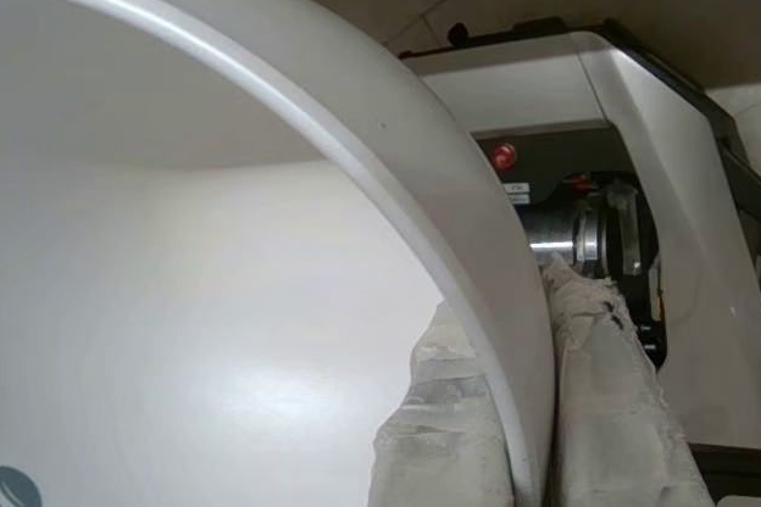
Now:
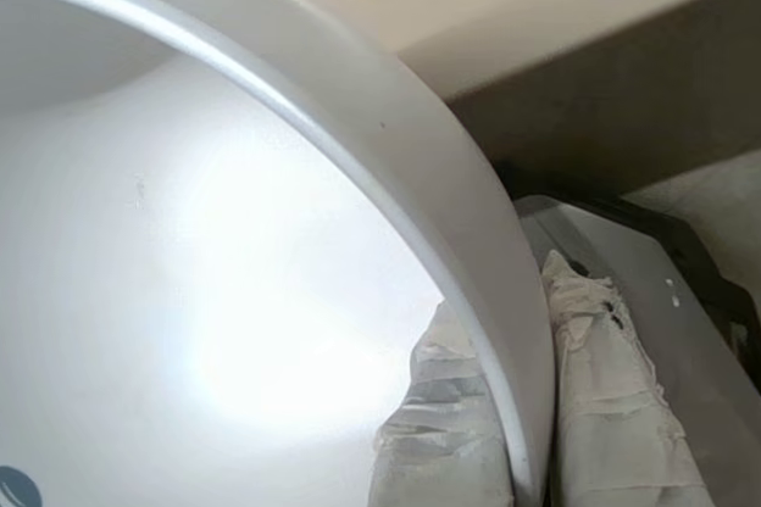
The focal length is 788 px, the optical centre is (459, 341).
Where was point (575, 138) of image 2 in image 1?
[649, 19]
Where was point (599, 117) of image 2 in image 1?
[681, 0]
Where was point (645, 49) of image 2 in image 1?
out of view
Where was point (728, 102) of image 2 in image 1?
out of view
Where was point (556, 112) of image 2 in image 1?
out of view
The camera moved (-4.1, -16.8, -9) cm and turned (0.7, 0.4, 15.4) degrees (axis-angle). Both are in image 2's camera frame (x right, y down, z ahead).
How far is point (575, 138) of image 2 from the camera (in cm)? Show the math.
Match in image 1: (649, 19)
Lens distortion: small
Corrected for the turn = (649, 19) rotated by (-0.7, -0.4, -15.4) degrees = (552, -7)
Shift in y = -7 - 138 = -145 px
Pixels from centre = -7 - 341 = -348 px
Depth = (focal length * move down - pixels from centre * move ahead) / shift = (788 * (-16.8) - (-348) * (-9)) / (-145) = (-13238.4 - 3132) / (-145) = -16370.4 / (-145) = 112.9 cm
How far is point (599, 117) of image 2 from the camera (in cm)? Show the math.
Match in image 1: (681, 0)
Lens distortion: small
Corrected for the turn = (681, 0) rotated by (-0.7, -0.4, -15.4) degrees = (577, -34)
Shift in y = -34 - 117 = -151 px
Pixels from centre = -34 - 341 = -375 px
Depth = (focal length * move down - pixels from centre * move ahead) / shift = (788 * (-16.8) - (-375) * (-9)) / (-151) = (-13238.4 - 3375) / (-151) = -16613.4 / (-151) = 110.0 cm
